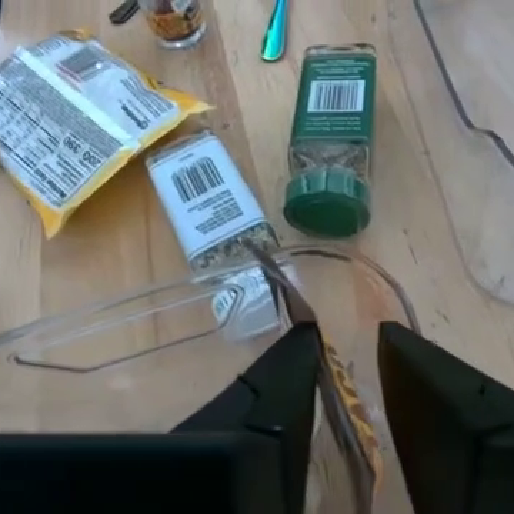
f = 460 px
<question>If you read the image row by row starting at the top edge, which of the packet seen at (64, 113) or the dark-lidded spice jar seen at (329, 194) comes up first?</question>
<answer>the packet</answer>
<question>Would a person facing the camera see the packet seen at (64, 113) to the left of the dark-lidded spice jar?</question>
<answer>no</answer>
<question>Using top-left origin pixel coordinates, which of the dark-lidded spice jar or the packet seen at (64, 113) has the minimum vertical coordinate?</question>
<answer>the packet</answer>
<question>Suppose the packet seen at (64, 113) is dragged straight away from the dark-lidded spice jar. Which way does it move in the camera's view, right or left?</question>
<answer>left</answer>
